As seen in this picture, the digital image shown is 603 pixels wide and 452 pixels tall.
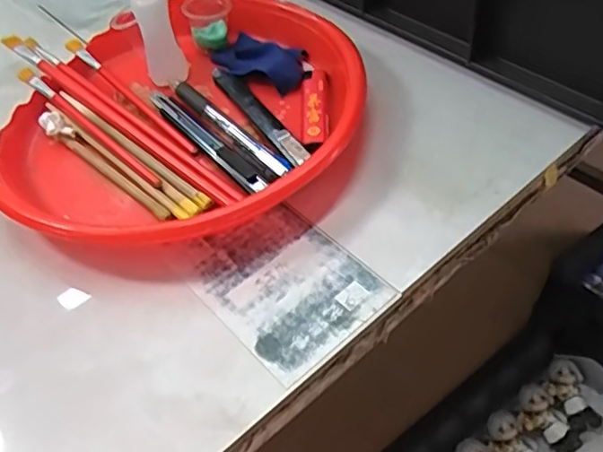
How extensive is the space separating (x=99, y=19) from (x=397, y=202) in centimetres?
35.0

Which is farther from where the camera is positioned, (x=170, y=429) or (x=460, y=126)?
(x=460, y=126)

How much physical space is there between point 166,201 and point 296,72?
0.463 feet

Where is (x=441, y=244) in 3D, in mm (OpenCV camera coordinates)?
(80, 10, 337)

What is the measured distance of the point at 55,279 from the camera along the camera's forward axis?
0.34 metres

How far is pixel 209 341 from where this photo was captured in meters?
0.31

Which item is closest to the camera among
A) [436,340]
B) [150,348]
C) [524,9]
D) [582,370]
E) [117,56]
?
[150,348]

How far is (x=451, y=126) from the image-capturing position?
15.68 inches

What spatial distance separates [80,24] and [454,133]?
1.162 ft

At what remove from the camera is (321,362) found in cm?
29.7

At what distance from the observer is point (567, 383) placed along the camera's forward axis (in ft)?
1.72

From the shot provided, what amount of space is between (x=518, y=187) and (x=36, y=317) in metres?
0.29

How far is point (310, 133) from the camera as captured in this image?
39.2 cm

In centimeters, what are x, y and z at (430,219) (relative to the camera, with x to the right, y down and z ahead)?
(7.7, -0.4, 35.1)

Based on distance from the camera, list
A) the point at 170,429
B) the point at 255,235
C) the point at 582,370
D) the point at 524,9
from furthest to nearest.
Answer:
1. the point at 582,370
2. the point at 524,9
3. the point at 255,235
4. the point at 170,429

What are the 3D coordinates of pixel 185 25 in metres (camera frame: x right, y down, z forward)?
(-0.091, -0.157, 0.464)

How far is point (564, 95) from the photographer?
1.296ft

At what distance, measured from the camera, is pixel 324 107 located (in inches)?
16.00

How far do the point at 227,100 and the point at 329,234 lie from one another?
142 mm

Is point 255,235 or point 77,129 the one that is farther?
point 77,129

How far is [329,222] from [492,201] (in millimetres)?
99

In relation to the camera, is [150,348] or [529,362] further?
[529,362]

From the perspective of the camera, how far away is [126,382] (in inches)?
11.84
